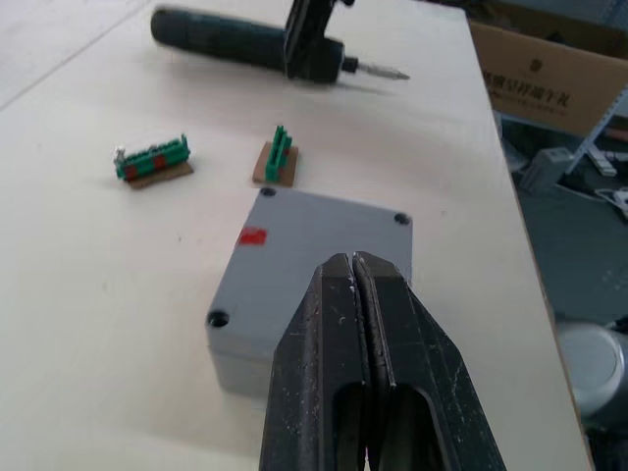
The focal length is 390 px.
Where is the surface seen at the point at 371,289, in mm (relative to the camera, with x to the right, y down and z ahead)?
(11, 11, 74)

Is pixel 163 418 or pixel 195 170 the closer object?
pixel 163 418

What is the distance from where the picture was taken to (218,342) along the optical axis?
0.455 feet

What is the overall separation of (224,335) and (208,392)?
53 millimetres

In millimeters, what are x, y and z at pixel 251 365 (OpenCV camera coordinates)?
(-24, 50, 146)

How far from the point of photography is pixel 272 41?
0.340 m

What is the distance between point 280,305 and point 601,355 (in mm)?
318

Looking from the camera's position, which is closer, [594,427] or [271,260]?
[271,260]

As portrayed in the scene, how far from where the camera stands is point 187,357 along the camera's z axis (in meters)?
0.181

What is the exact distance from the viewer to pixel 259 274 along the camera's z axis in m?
0.153

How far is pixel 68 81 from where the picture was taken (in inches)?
12.85

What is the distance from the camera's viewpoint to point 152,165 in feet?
0.822

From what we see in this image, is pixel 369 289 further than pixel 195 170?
No

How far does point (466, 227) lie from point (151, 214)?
0.679 feet

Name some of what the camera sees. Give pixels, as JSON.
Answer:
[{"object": "box", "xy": [315, 265]}]

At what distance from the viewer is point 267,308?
0.469 feet

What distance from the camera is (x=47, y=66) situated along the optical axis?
34.0 cm
